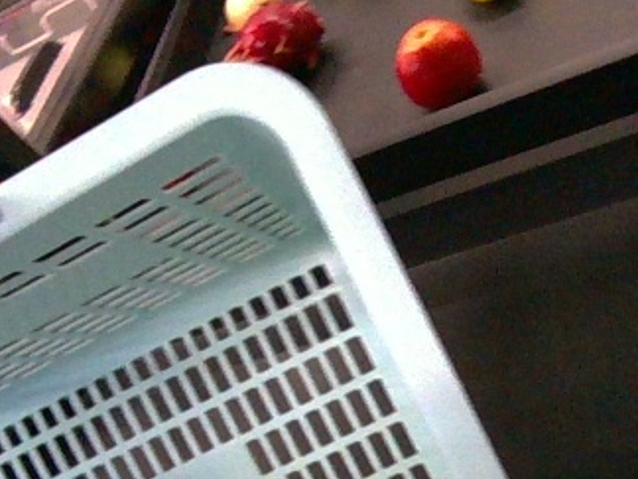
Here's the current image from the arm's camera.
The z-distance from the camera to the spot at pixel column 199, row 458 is 47.7 centimetres.
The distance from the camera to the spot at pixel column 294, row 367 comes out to 45.8 centimetres.
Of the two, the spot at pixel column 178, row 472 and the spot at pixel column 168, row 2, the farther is the spot at pixel column 168, row 2.
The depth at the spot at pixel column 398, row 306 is 23.6 centimetres.
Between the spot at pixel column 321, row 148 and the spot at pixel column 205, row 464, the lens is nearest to the spot at pixel column 321, row 148.
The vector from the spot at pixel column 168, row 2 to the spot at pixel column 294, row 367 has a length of 103.9 centimetres.
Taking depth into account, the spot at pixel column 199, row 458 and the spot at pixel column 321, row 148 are 29.5 centimetres apart.
